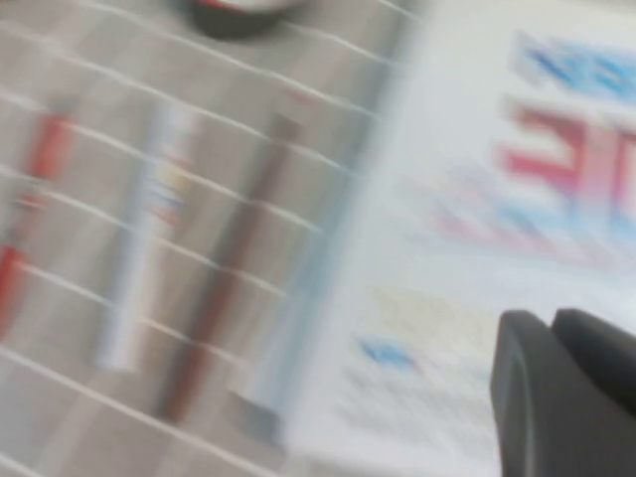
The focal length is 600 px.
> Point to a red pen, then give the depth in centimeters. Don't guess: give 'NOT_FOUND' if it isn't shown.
(26, 214), 30.3 cm
